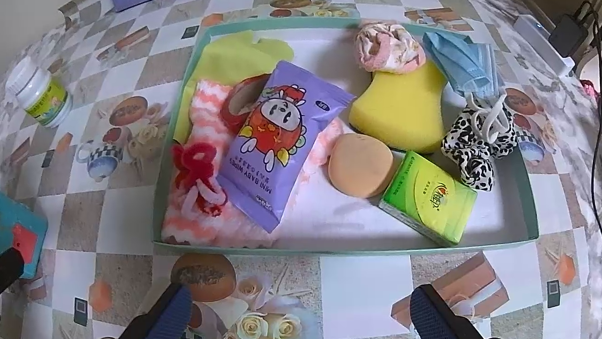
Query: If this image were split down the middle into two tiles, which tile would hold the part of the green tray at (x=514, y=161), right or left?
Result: right
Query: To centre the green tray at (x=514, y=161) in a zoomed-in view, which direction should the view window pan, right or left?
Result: right
